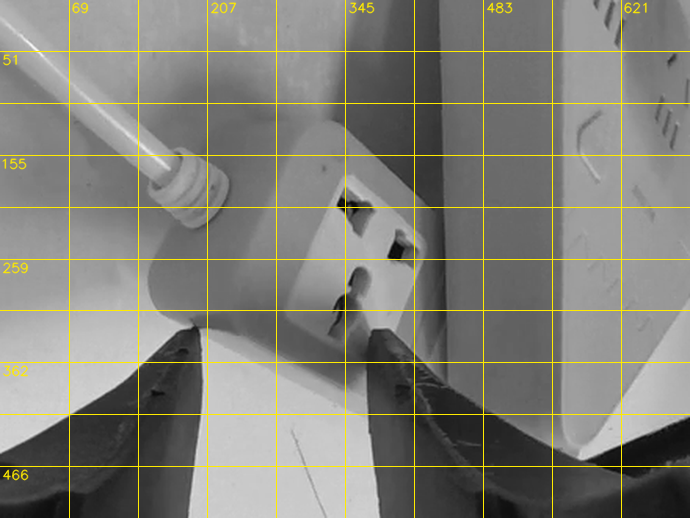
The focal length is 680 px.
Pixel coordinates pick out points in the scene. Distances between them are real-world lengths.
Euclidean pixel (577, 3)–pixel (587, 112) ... 22 mm.
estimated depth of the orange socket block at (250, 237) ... 126 mm.
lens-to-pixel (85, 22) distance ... 130 mm.
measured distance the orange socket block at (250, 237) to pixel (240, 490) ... 117 mm.
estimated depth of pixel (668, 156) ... 182 mm.
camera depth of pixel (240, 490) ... 212 mm.
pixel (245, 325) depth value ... 127 mm.
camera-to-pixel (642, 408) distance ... 334 mm.
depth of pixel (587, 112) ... 147 mm.
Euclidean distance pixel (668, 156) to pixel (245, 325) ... 123 mm.
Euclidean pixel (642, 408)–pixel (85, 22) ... 305 mm.
